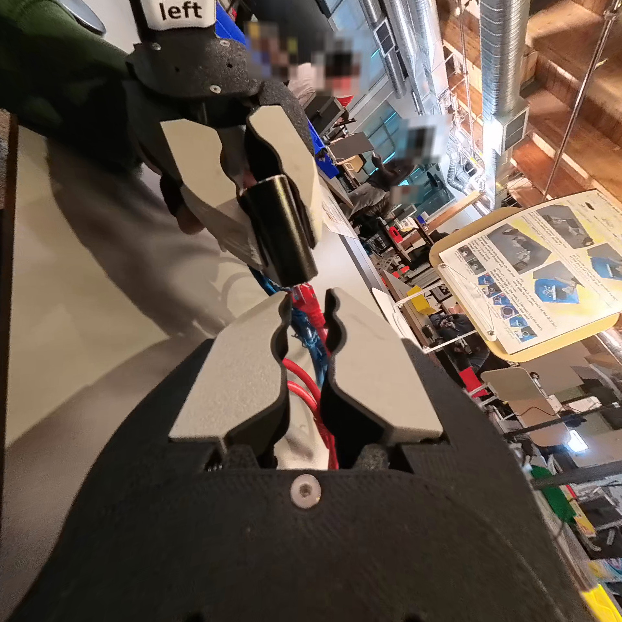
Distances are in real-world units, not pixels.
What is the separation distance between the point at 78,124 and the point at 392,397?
0.885 feet

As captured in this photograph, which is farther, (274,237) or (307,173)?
(307,173)

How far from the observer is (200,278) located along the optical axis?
8.76 inches

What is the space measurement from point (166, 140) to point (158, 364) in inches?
4.87

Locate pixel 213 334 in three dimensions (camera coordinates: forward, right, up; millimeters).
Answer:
(201, -75, -18)

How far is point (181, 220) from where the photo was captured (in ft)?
0.53

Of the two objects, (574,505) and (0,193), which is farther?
(574,505)

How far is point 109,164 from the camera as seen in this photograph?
213 millimetres

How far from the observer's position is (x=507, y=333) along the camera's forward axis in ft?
1.86

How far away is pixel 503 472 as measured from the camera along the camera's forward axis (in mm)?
56

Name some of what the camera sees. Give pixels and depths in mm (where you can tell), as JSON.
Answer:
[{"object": "stand", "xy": [538, 269], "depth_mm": 577}, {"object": "red cord", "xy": [308, 380]}, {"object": "switch", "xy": [279, 229], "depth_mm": 121}]

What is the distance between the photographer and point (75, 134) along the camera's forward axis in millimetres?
190

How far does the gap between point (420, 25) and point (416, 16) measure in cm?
12.7

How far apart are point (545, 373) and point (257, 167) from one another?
6.57 meters

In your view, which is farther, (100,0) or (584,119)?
(584,119)

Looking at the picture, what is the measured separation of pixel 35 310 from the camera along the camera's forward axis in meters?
0.13

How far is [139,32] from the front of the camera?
0.15 m

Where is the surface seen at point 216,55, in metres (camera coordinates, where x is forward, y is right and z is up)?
(0.155, -0.056, 0.151)
